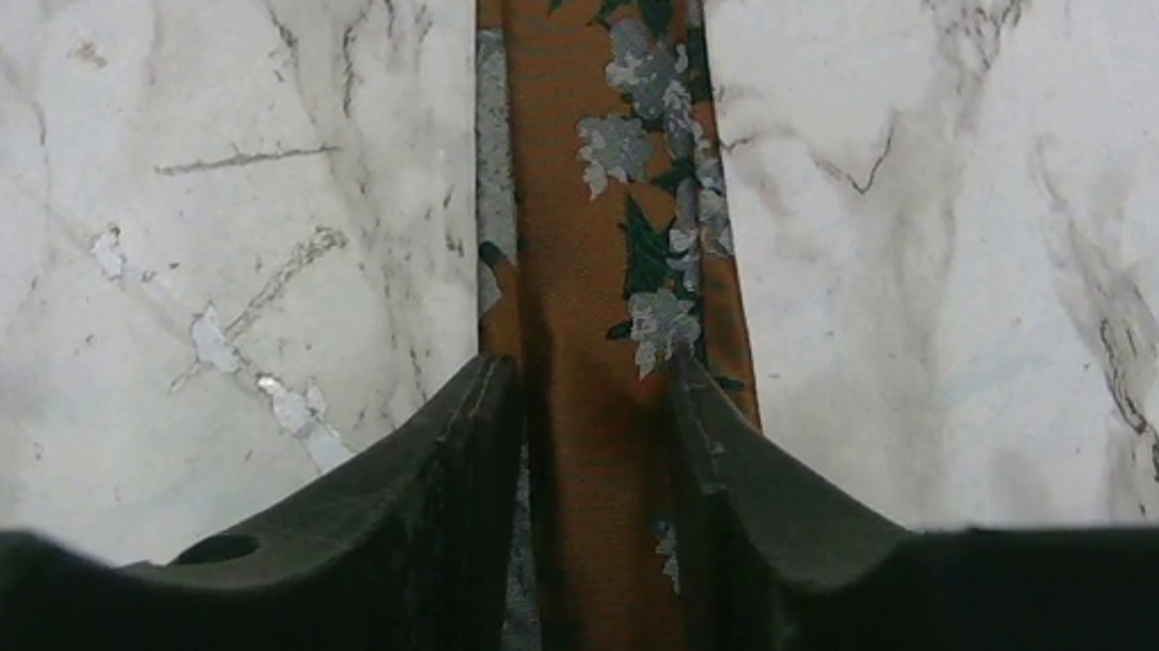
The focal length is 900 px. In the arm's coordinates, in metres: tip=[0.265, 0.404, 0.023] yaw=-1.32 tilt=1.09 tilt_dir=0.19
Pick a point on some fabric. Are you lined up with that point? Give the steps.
Fabric: at (606, 269)
Going straight down, the gripper lands at: (587, 380)
Gap right in the image: about 0.003 m
Gap up in the image: about 0.018 m
Image right, in the arm's axes = (cos(yaw), sin(yaw)) = (cos(-1.32), sin(-1.32)) = (0.248, -0.969)
Image up, in the arm's axes = (-sin(yaw), cos(yaw)) = (0.969, 0.248)
Move = gap right * image right + gap up * image up = 0.003 * (0.248, -0.969) + 0.018 * (0.969, 0.248) = (0.018, 0.002) m
Target = tip + move = (0.265, 0.404) + (0.018, 0.002) = (0.283, 0.406) m
Distance to move = sqrt(0.018^2 + 0.002^2) = 0.018 m
Lined up (within 0.02 m)? 0.018 < 0.02, so yes
